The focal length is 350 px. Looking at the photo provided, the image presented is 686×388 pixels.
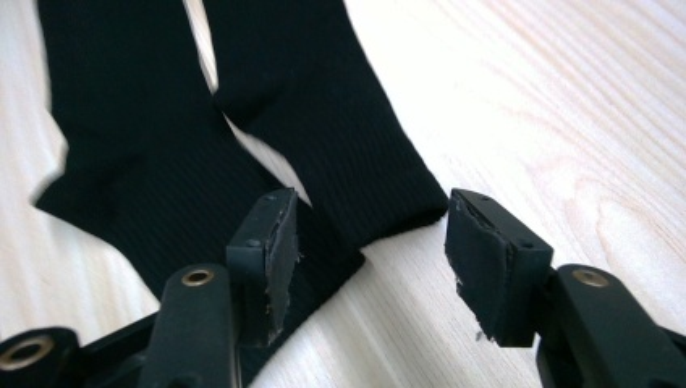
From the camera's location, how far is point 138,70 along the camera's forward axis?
7.62 inches

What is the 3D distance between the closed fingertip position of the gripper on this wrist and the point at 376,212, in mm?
44

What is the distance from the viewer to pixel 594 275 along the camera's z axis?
6.7cm

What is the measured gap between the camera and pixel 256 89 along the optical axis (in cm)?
18.6

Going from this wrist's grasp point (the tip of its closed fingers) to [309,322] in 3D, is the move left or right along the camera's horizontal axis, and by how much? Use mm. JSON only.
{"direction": "left", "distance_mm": 22}

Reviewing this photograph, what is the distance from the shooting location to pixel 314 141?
173mm

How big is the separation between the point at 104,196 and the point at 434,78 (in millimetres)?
174

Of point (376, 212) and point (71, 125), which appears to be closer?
point (376, 212)

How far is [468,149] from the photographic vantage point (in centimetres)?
16.8

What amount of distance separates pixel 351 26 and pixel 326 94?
0.155 feet

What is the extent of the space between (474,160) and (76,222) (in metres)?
0.19

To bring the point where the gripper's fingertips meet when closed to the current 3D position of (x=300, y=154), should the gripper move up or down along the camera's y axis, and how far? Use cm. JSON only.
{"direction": "up", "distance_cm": 2.6}

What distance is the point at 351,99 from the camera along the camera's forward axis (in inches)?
7.03

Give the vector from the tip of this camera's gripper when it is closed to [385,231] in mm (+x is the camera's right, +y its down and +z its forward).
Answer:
(10, 10, 43)

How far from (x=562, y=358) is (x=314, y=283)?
99mm

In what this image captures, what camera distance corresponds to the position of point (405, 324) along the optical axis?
14.5cm

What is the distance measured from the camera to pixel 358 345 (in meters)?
0.14

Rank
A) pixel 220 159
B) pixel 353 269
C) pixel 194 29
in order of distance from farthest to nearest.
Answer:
pixel 194 29 > pixel 220 159 > pixel 353 269

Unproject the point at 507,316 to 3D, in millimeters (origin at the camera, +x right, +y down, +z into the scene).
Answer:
(35, 26, 74)

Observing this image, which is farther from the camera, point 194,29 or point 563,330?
point 194,29

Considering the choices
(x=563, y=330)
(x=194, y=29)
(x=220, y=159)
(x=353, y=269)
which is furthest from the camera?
(x=194, y=29)

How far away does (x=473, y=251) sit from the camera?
0.09 metres

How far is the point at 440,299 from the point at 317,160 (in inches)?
3.27

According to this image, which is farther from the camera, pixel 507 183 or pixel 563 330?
pixel 507 183

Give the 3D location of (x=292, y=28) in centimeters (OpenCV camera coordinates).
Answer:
(-2.9, -9.4, 19.9)

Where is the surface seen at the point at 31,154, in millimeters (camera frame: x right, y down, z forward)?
(-160, -20, 180)

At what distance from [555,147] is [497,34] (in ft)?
0.23
